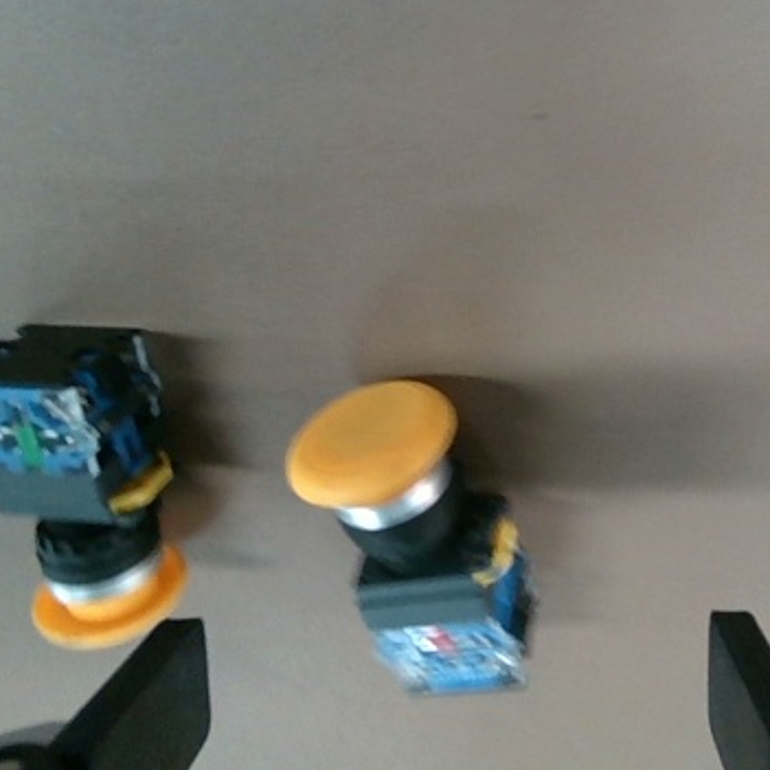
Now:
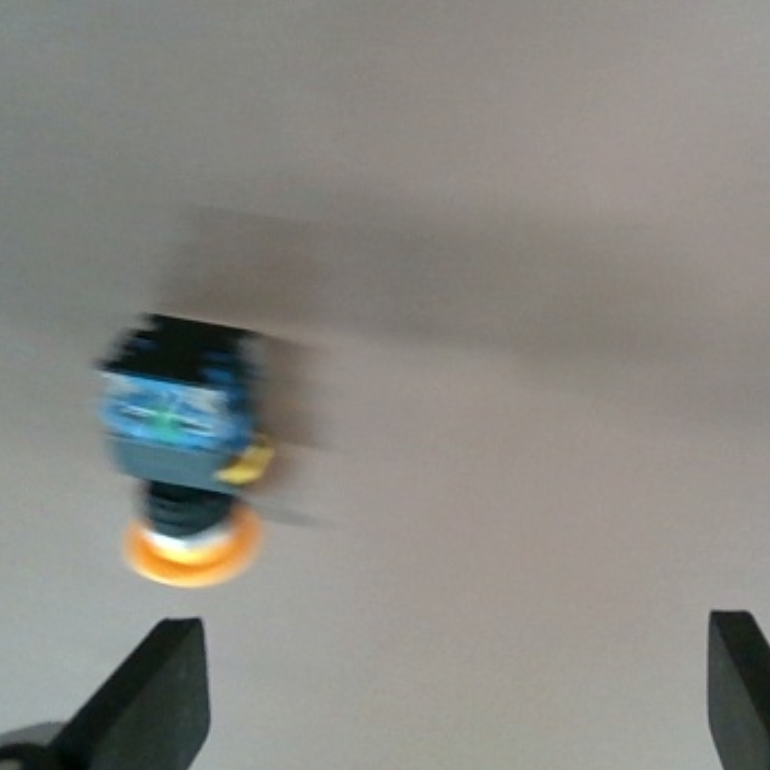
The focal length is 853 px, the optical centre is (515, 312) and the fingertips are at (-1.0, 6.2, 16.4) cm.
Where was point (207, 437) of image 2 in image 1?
[78, 453]
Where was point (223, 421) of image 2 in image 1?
[92, 431]
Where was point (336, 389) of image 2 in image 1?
[243, 388]
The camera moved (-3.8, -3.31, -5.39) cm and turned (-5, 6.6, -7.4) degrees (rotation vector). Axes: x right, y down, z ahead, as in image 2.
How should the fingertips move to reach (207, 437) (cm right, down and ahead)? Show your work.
Same point in image 1: (78, 453)
Lens distortion: small
With the camera's turn undone = (78, 453) rotated by (5, -6.6, 7.4) degrees = (-61, 317)
Shift in x = -61 - 207 = -268 px
Pixels from centre = -61 - 515 = -576 px
Depth = (focal length · move right - pixels from centre · move ahead) / shift = (853 · (-3.8) - (-576) · (-5.39)) / (-268) = (-3241.4 - 3104.64) / (-268) = -6346.04 / (-268) = 23.7 cm
Right of the camera = (x - centre x) · depth / focal length = (207 - 515) · 23.7 / 853 = -8.6 cm
Down from the camera = (y - centre y) · depth / focal length = (437 - 312) · 23.7 / 853 = 3.5 cm
Offset = (right, down, depth) - fingertips = (-8.6, 3.5, 23.7) - (-1.0, 6.2, 16.4) = (-7.6, -2.7, 7.3) cm
Would closing now pinch that exact spot? no
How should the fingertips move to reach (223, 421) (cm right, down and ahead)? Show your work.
Same point in image 1: (92, 431)
Lens distortion: small
With the camera's turn undone = (92, 431) rotated by (5, -6.6, 7.4) degrees = (-43, 296)
Shift in x = -43 - 223 = -266 px
Pixels from centre = -43 - 515 = -558 px
Depth = (focal length · move right - pixels from centre · move ahead) / shift = (853 · (-3.8) - (-558) · (-5.39)) / (-266) = (-3241.4 - 3007.62) / (-266) = -6249.02 / (-266) = 23.5 cm
Right of the camera = (x - centre x) · depth / focal length = (223 - 515) · 23.5 / 853 = -8.0 cm
Down from the camera = (y - centre y) · depth / focal length = (421 - 312) · 23.5 / 853 = 3.0 cm
Offset = (right, down, depth) - fingertips = (-8.0, 3.0, 23.5) - (-1.0, 6.2, 16.4) = (-7.0, -3.2, 7.1) cm
Would closing now pinch that exact spot? no
